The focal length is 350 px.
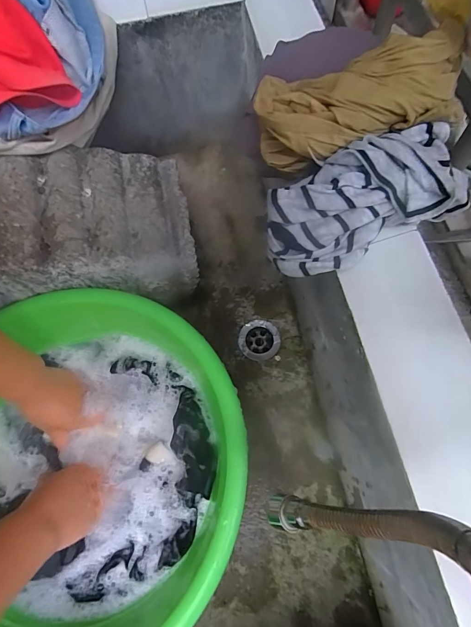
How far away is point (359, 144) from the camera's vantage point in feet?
0.862

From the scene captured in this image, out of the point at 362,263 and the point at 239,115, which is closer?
the point at 362,263

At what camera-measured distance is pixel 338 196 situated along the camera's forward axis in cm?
26.2

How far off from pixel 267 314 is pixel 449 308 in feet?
0.998

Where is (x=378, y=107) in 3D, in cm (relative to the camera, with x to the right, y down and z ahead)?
(10.9, -15.7, 25.5)

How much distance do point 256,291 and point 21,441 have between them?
0.373 metres

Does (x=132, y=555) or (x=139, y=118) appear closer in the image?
(x=132, y=555)

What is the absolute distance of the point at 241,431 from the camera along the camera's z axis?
366mm

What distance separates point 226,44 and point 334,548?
0.684 meters

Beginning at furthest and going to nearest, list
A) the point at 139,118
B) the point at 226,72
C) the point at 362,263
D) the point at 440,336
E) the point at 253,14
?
1. the point at 139,118
2. the point at 226,72
3. the point at 253,14
4. the point at 362,263
5. the point at 440,336

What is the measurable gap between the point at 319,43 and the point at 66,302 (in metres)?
0.398

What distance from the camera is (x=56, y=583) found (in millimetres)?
396

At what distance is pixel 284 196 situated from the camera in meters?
0.274

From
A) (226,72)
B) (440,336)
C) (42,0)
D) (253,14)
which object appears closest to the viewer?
(440,336)

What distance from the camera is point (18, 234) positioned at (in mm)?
394

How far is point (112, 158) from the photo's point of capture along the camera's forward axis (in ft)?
1.573

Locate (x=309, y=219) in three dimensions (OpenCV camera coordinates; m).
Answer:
(0.060, -0.076, 0.275)

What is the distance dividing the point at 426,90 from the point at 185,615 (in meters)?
0.464

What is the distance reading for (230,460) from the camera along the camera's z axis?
0.360 meters

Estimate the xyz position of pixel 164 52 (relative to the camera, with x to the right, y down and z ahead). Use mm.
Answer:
(-100, -369, 482)

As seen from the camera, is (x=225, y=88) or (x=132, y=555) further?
(x=225, y=88)

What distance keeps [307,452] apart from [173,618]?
23.0 cm

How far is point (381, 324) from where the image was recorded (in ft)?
0.903
